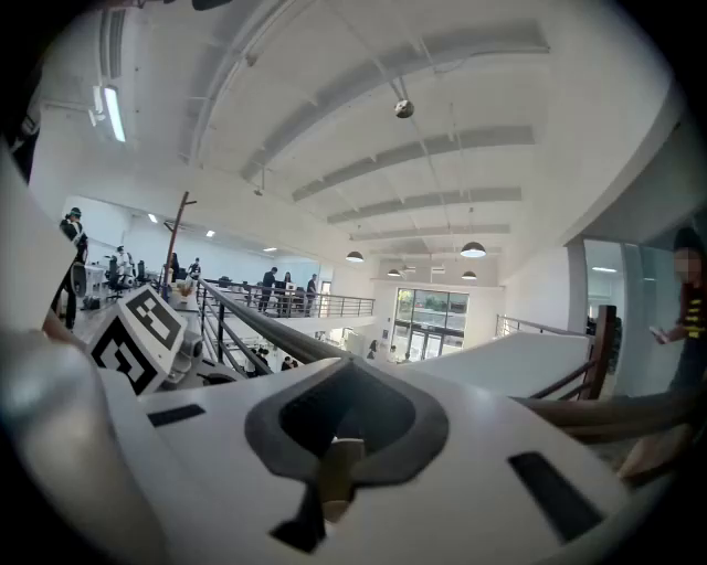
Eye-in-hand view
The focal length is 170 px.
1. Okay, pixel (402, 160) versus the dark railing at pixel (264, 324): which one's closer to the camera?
The nearer one is the dark railing at pixel (264, 324).
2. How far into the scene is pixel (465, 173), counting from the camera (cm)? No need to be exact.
Its depth is about 265 centimetres.
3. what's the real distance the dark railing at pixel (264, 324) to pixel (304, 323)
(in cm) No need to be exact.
It comes to 496 centimetres.
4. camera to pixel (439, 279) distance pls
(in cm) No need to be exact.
It's roughly 591 centimetres from the lens.
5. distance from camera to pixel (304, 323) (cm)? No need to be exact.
522 centimetres, roughly.
